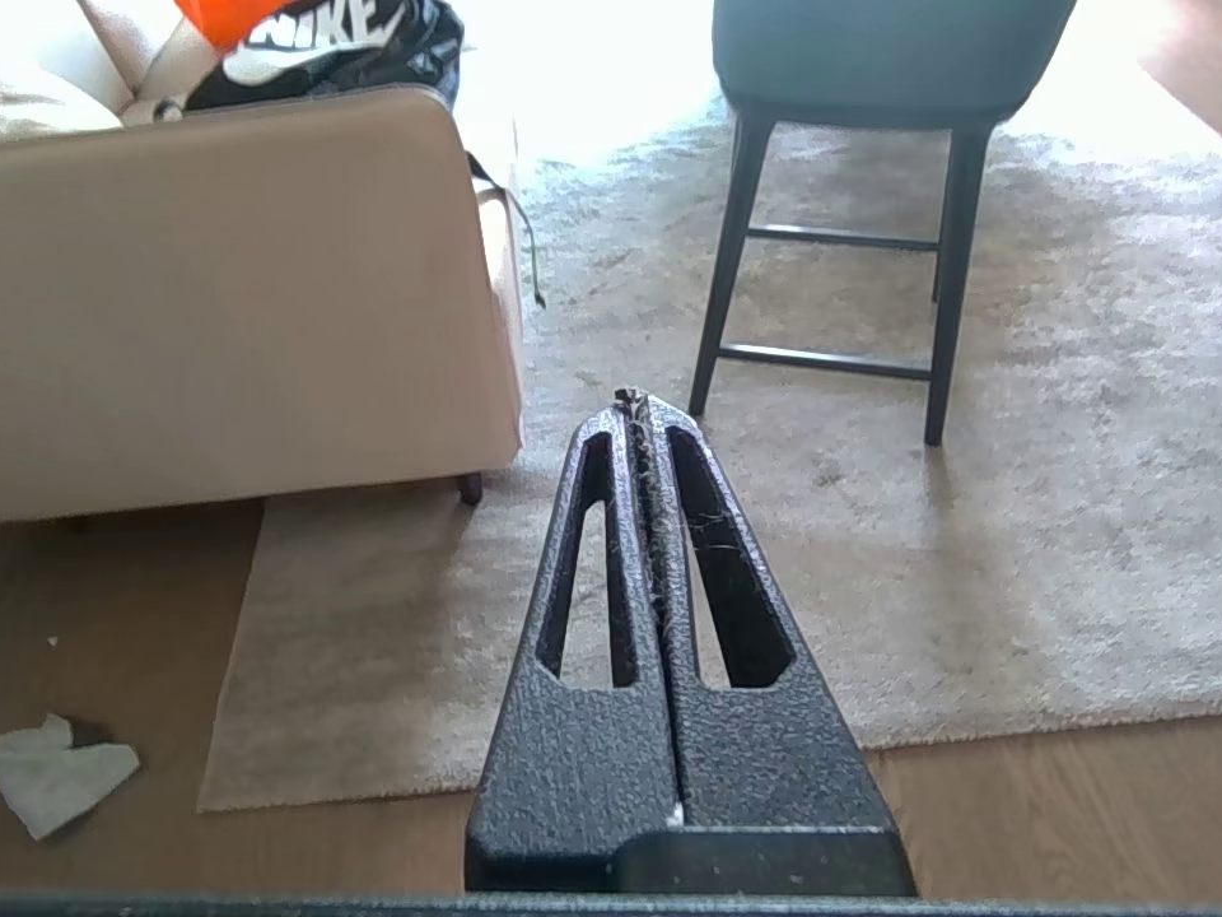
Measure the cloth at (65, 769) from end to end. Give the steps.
True span ≈ 12.9 cm
Endpoints: (31, 726), (94, 806)
Span in pixels = √((94 - 31)² + (806 - 726)²) = 102 px
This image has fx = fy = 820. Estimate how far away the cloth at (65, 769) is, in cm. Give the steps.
Depth = focal length × true span / span in pixels = 820 × 12.9 / 102 = 103.7 cm
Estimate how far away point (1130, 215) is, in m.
1.58
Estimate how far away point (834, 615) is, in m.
1.09
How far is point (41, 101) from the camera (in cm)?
100.7
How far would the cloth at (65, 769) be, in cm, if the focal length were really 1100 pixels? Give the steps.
Depth = focal length × true span / span in pixels = 1100 × 12.9 / 102 = 139.1 cm
